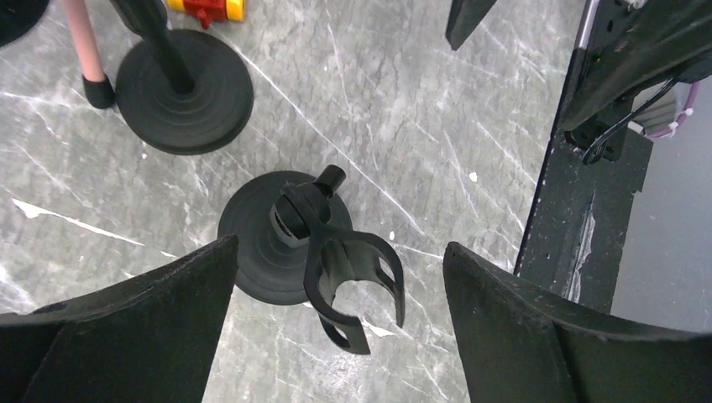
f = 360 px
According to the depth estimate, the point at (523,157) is 38.6 cm from the camera.
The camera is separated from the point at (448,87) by 37.6 cm.
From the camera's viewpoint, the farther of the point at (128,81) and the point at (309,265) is the point at (128,81).
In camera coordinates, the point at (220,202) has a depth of 31.3 cm.
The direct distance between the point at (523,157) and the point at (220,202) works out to 30.9 cm.
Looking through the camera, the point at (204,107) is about 30.4 cm away.
